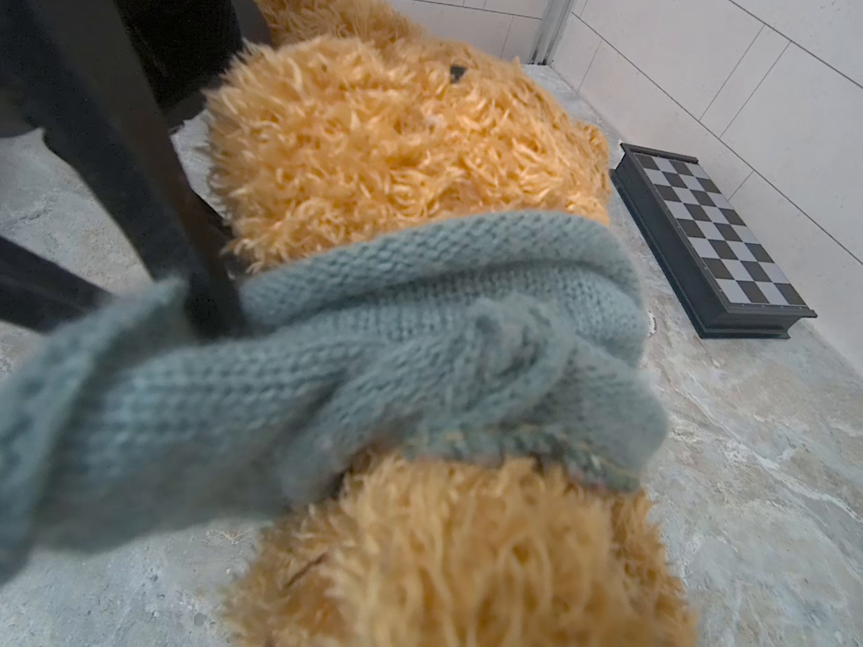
To bring the chessboard near <735, 292> to the middle of the view, should the viewport pan right or left? Return JSON. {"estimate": "right"}
Poking the chessboard near <735, 292> so it moves away from the image's vertical centre line: right or left side? Return JSON. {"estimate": "left"}
